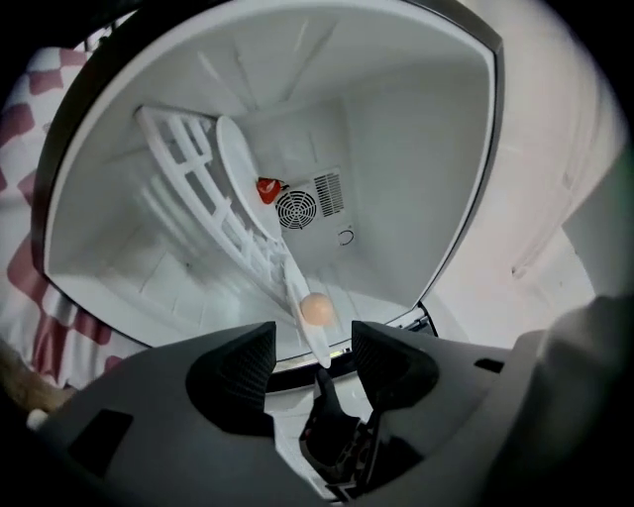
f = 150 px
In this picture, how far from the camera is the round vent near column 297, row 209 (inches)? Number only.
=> 10.7
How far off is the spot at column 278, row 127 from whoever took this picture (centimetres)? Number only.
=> 18.3
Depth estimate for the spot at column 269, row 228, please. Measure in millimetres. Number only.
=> 172
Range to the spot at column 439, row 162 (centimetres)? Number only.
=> 10.3
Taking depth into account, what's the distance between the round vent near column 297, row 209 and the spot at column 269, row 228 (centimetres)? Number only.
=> 11.3
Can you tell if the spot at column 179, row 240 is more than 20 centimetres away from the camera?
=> Yes.
